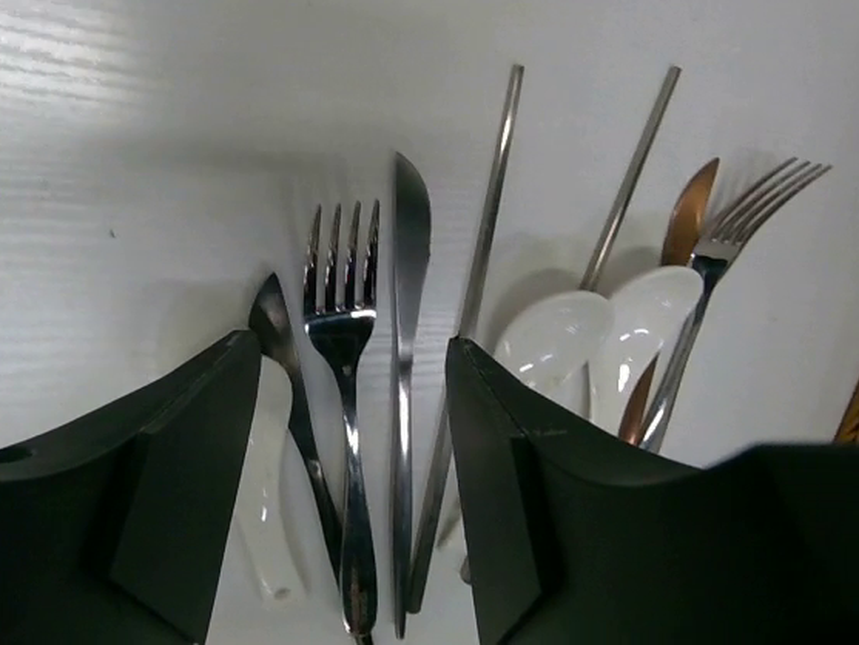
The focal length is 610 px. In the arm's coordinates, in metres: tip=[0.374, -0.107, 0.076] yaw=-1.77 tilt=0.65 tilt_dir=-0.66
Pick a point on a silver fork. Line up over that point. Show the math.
Silver fork: at (736, 224)
Spot straight below the gripper: (297, 279)
Gap right in the picture ~ 0.185 m
Gap up in the picture ~ 0.007 m
Picture right, in the arm's axes = (cos(yaw), sin(yaw)) = (cos(-1.77), sin(-1.77)) = (-0.198, -0.980)
Picture up, in the arm's axes = (-sin(yaw), cos(yaw)) = (0.980, -0.198)
Move = gap right * picture right + gap up * picture up = 0.185 * (-0.198, -0.980) + 0.007 * (0.980, -0.198) = (-0.030, -0.183) m
Target = tip + move = (0.374, -0.107) + (-0.030, -0.183) = (0.344, -0.290) m
Length of the move = sqrt((-0.030)**2 + (-0.183)**2) = 0.185 m
Lined up already (within 0.02 m)? 0.185 >= 0.02, so no
